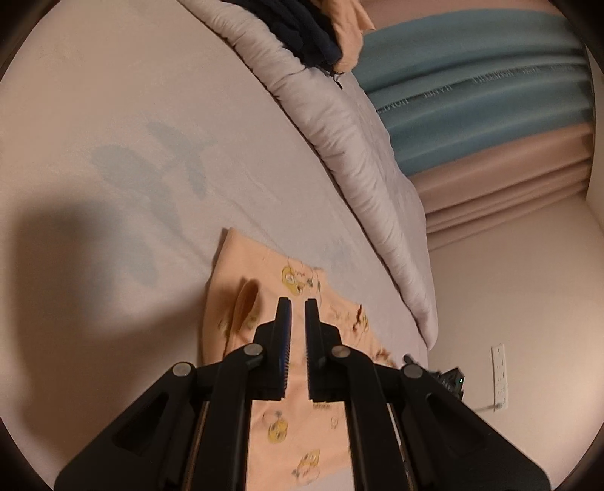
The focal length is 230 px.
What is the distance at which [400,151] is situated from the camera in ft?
3.521

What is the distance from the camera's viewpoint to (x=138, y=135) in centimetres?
12.9

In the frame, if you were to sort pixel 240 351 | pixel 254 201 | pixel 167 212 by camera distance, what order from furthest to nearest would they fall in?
pixel 254 201 > pixel 167 212 > pixel 240 351

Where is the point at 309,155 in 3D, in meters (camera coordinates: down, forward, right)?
(-0.144, 0.347, 0.011)

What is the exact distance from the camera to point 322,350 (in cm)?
8.3

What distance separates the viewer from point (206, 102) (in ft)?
0.626

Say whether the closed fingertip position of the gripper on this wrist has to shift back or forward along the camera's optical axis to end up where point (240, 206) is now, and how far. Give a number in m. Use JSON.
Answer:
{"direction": "forward", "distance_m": 0.078}

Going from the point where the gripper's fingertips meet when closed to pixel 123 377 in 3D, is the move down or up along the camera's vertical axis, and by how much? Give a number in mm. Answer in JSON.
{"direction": "down", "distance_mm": 39}

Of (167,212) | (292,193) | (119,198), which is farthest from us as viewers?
(292,193)

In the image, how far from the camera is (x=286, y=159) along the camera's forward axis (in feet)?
0.951

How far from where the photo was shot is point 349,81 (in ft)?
1.751

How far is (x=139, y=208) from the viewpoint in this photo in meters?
0.126

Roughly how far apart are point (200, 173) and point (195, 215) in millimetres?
39

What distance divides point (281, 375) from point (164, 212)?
0.135 meters

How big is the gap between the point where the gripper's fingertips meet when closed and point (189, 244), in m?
0.093

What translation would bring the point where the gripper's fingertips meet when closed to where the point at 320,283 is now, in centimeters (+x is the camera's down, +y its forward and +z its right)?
(0.8, 15.0, 2.1)

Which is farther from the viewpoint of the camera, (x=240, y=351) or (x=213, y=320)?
(x=213, y=320)

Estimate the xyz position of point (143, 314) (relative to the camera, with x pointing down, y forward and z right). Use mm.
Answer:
(40, 113, -96)

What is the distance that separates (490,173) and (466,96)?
56.1cm

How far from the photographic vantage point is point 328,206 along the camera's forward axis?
359 millimetres

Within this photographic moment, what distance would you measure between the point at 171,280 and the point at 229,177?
0.112m

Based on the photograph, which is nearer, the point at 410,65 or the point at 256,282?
the point at 256,282

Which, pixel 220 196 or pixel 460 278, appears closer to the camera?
pixel 220 196

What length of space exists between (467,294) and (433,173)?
862mm

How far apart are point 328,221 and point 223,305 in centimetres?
22.9

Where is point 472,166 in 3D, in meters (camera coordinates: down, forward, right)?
(-0.494, 1.076, 1.021)

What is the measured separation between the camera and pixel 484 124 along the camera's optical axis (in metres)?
0.861
